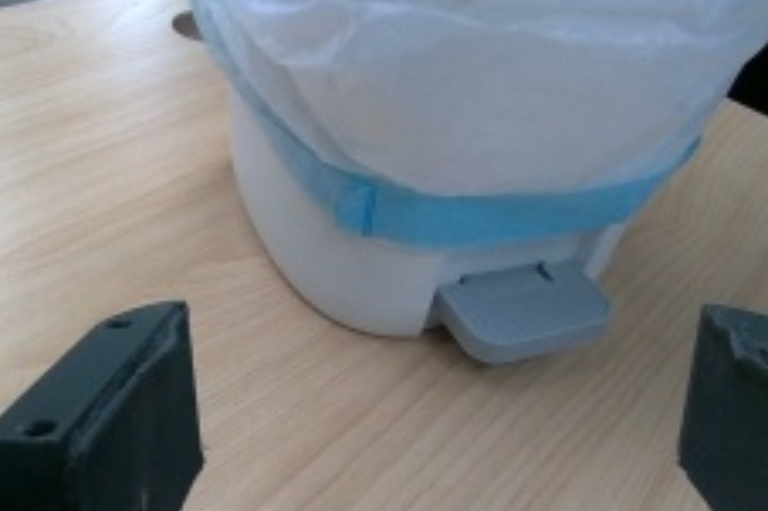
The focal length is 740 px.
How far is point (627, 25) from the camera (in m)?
0.186
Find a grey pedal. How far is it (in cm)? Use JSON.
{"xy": [526, 313], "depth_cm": 29.0}
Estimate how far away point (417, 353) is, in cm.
30.9
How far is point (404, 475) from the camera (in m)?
0.266
